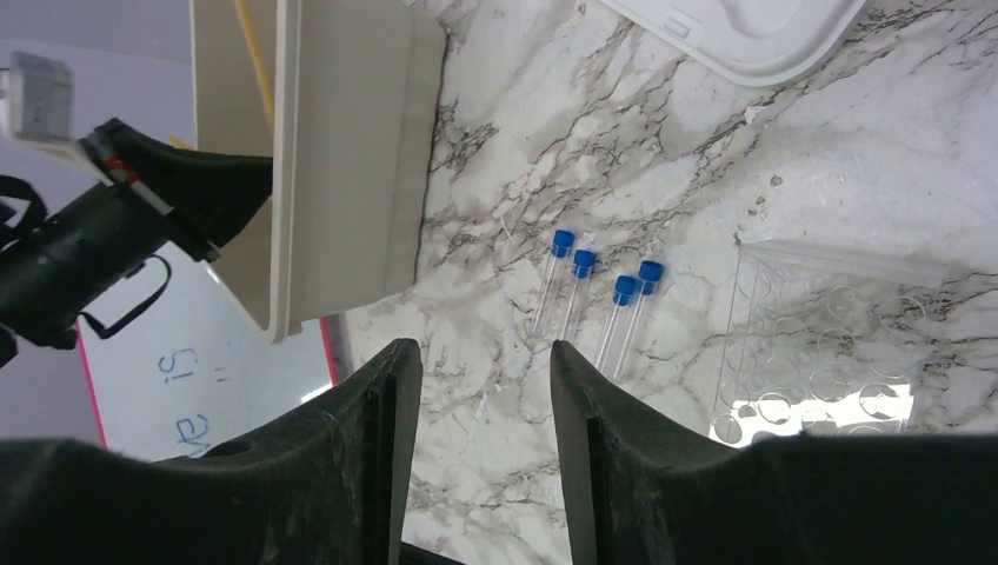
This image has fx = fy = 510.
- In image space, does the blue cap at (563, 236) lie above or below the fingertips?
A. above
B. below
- A. above
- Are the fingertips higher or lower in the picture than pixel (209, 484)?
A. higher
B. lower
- A. higher
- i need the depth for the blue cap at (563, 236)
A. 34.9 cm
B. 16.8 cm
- A. 34.9 cm
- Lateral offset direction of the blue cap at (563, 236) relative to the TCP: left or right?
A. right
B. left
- A. right
